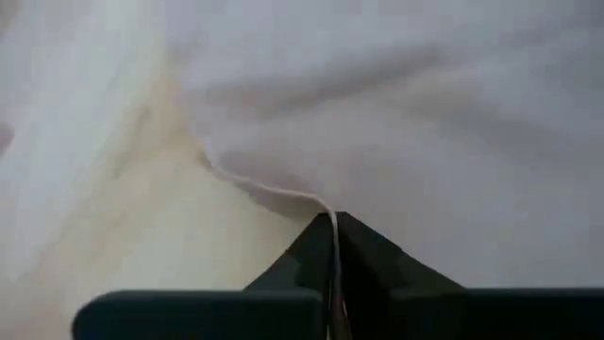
Prompt: Is the distance from the camera to the spot at pixel column 381, row 208 smaller than the distance from the camera to the spot at pixel column 493, row 294?
(a) No
(b) Yes
Response: a

Prompt: Does the gap between the lens and the spot at pixel column 8, row 189 exceed 0.1 metres?
(a) No
(b) Yes
Response: b

Prompt: I'm checking: the spot at pixel column 326, row 160 further than 0.2 metres from the camera?
(a) Yes
(b) No
Response: b

Prompt: Looking at this photo, what's the depth of the spot at pixel column 209, row 247?
(a) 0.215 metres
(b) 0.305 metres
(c) 0.431 metres
(d) 0.152 metres
Response: d

Prompt: The spot at pixel column 435, row 284 — depth?
(a) 0.058 metres
(b) 0.039 metres
(c) 0.017 metres
(d) 0.026 metres
Response: a

Prompt: Looking at this photo, what's the depth of the spot at pixel column 355, row 72?
(a) 0.143 metres
(b) 0.082 metres
Response: a

Prompt: Could you tell me how far apart the spot at pixel column 8, row 189 and the spot at pixel column 381, row 208 really are?
(a) 0.365 metres
(b) 0.104 metres
(c) 0.195 metres
(d) 0.056 metres
Response: c

